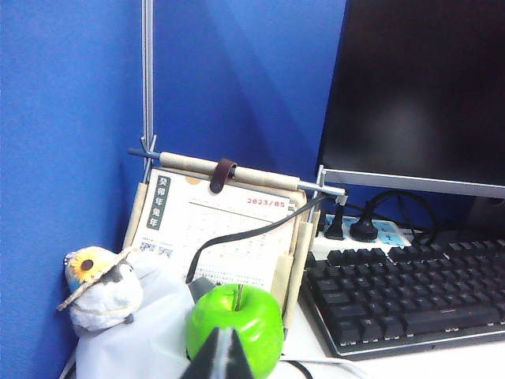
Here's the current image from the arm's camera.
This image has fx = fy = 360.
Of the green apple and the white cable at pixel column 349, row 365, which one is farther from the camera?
The white cable.
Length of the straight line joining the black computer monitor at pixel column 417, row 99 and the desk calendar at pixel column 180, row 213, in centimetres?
28.8 cm.
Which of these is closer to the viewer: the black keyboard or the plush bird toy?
The plush bird toy.
